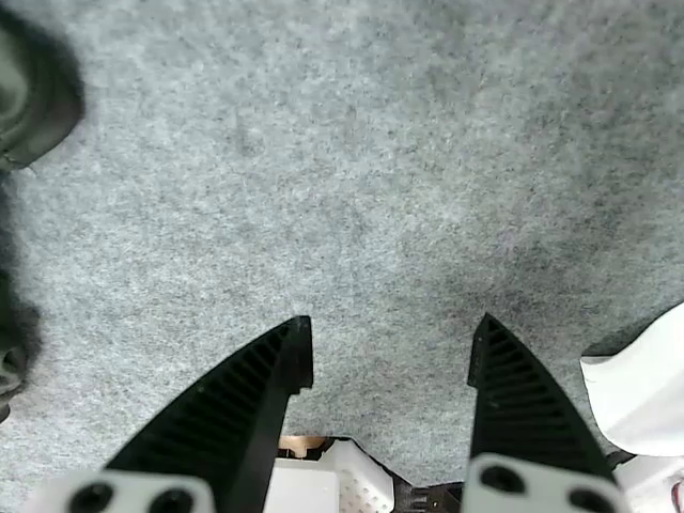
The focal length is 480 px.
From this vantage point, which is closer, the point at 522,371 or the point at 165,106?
the point at 522,371

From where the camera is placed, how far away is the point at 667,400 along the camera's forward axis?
22.0 centimetres

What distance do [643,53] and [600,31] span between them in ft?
0.05

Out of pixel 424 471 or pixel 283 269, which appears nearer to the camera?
pixel 283 269

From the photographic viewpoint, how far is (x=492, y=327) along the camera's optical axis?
0.12 m

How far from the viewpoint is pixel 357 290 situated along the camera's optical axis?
0.21 metres

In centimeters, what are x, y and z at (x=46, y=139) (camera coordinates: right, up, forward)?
(-9.2, 3.6, 15.7)

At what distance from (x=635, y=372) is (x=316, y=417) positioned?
153 mm

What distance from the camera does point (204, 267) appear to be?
0.660 feet

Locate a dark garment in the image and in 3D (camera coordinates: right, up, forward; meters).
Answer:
[27,84], at (-0.087, 0.047, 0.139)

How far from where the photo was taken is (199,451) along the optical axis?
0.280ft

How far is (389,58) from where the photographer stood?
0.491ft

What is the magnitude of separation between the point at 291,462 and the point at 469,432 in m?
0.10

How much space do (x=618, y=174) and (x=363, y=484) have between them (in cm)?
19.9

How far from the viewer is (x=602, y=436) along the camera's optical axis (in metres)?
0.26

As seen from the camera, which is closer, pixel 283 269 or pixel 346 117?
pixel 346 117

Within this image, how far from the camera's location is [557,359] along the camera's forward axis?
229 mm

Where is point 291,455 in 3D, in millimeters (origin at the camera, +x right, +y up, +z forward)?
(-23, -117, 279)
